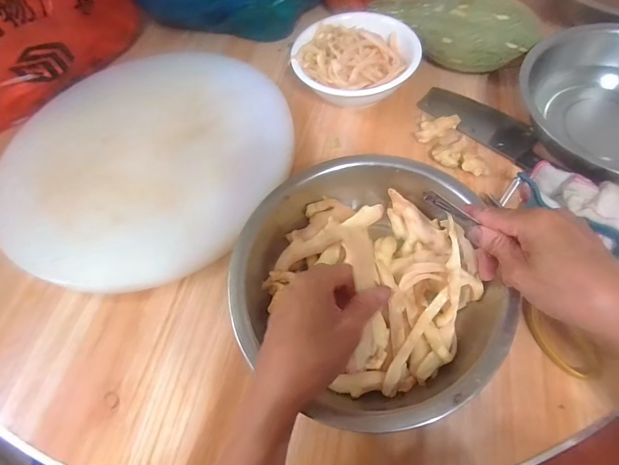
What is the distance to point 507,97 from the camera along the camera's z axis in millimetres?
535

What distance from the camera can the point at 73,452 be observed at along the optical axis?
1.312ft

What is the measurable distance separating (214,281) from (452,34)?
0.492 metres

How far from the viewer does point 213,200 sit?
0.526 metres

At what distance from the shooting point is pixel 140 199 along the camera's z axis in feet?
1.709

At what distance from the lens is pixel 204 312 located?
0.453 metres

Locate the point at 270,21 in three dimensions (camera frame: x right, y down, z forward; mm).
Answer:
(-66, -372, 625)

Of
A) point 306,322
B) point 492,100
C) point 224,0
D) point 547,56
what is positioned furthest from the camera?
point 224,0

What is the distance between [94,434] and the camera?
0.406 metres

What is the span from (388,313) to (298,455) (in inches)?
6.37

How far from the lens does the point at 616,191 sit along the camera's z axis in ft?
1.253

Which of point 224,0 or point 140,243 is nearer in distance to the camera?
point 140,243

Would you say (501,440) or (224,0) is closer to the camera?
(501,440)

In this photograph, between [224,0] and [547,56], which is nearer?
[547,56]

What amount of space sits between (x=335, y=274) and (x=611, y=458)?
2.029 ft

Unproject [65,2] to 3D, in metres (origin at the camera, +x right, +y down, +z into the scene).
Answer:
(-0.344, -0.330, 0.537)

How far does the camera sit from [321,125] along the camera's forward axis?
1.760 ft

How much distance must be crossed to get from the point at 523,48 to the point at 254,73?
395 millimetres

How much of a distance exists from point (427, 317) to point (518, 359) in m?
0.114

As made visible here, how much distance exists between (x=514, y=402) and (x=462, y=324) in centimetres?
8.8

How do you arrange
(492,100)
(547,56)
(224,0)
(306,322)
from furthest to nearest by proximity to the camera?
(224,0) > (492,100) > (547,56) > (306,322)

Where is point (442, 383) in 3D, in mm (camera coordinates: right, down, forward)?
(128, 143, 339)

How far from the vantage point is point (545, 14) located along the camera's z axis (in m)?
0.674
